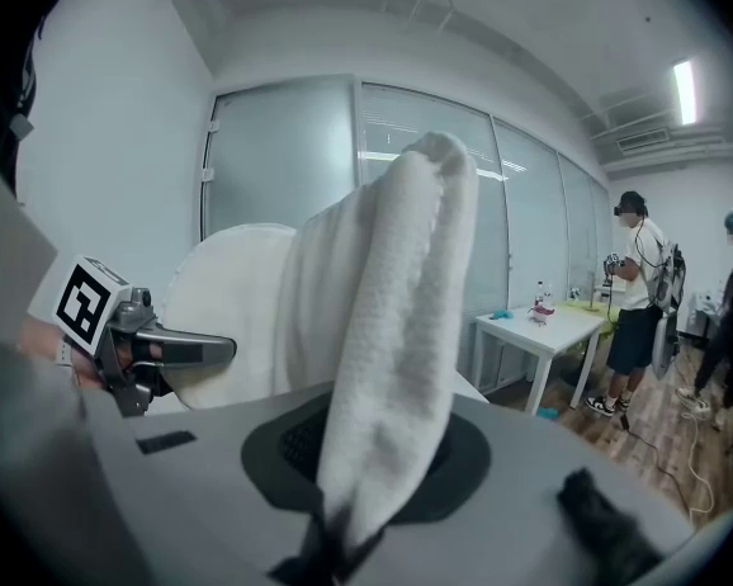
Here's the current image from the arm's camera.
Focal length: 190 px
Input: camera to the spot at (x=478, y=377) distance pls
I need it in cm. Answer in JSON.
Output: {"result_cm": 131.9}
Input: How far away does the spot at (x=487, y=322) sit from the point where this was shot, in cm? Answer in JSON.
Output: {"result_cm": 115.0}
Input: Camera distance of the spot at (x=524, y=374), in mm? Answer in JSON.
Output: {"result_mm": 1547}
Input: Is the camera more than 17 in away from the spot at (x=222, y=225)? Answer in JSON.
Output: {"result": true}
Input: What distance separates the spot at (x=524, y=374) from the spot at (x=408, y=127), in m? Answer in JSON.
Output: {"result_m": 2.415}
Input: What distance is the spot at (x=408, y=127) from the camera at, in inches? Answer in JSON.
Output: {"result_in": 39.5}
